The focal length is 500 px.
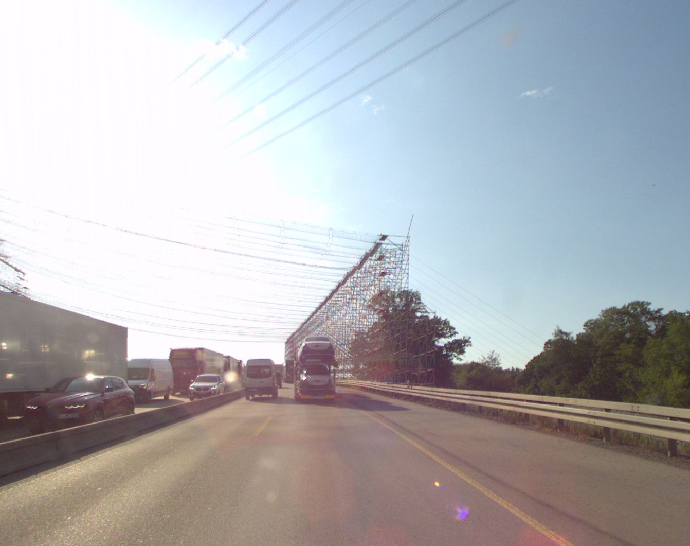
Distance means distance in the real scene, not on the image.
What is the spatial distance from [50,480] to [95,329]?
14.7m

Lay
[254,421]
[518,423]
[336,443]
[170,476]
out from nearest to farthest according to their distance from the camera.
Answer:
[170,476]
[336,443]
[518,423]
[254,421]

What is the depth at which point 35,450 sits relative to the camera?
8030 mm

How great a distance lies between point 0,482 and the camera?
21.4 ft

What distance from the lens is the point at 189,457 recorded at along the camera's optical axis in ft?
28.3

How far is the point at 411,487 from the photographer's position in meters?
6.31

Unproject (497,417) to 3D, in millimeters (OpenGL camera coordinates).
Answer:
(5099, -4759, -16482)

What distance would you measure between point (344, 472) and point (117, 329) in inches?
735

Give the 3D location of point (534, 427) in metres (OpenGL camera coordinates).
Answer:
(5.18, -4.14, -13.45)

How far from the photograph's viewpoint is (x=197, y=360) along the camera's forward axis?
39.7 metres

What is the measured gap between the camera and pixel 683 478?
6.89 m

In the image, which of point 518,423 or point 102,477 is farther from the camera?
point 518,423

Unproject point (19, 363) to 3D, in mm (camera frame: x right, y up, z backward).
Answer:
(-9823, -2612, -14218)

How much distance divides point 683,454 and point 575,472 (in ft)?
10.1

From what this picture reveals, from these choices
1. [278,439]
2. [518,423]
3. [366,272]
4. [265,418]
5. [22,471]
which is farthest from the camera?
[366,272]

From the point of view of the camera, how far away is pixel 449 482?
6.60m

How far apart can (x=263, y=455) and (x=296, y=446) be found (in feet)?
4.10

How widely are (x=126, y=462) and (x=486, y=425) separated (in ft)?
32.4

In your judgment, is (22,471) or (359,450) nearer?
(22,471)

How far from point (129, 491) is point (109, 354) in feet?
56.1

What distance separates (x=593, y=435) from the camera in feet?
37.9

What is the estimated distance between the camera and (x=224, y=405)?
2569cm
